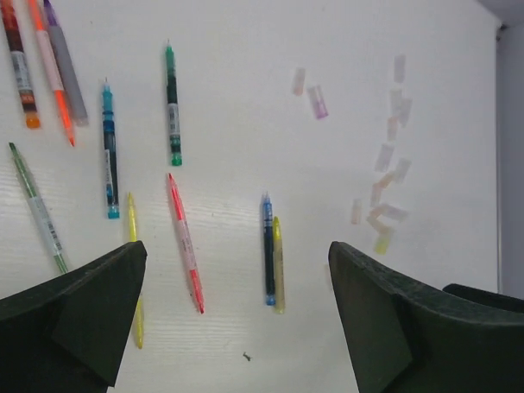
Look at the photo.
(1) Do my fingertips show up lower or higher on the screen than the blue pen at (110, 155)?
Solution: lower
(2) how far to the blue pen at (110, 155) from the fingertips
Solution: 0.193 m
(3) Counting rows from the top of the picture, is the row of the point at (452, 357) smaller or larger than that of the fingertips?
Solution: larger
